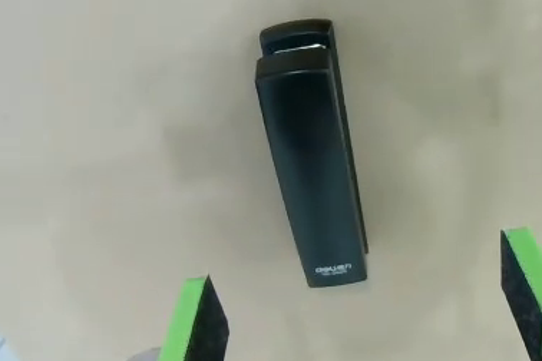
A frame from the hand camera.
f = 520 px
Query: Give me the width of the small black stapler, please. (in cm) Just the number.
Result: 3.0
Query: I'm curious how long the small black stapler is. (in cm) Just the number.
Result: 12.0
Query: Range to the small black stapler in cm? Just the number.
Result: 19.3
